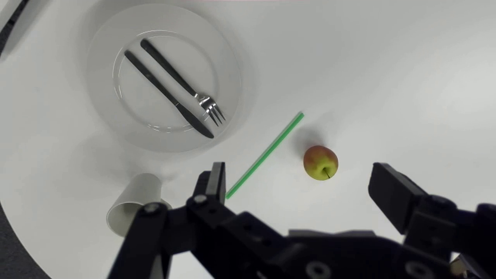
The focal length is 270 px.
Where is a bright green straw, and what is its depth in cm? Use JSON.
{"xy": [290, 127], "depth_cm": 53.4}
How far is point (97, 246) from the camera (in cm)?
62.7
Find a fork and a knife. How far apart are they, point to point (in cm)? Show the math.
Fork: pixel (207, 103), depth ≈ 48.0 cm
Knife: pixel (188, 115), depth ≈ 48.1 cm
Gap across the image ≈ 4.1 cm
Depth gap = 48.1 − 48.0 = 0.1 cm
Total distance = √(gap across the image² + depth gap²) = √(4.1² + 0.1²) = 4.1 cm
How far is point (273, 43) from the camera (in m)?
0.460
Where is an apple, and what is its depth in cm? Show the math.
Pixel: (319, 158)
Opposite edges: (303, 163), (338, 163)
Size in the image = 338 − 303 = 35 px
True size ≈ 6.6 cm
Distance from the camera = focal length × true size / size in the image = 270 × 6.6 / 35 = 50.9 cm
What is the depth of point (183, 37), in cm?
43.2
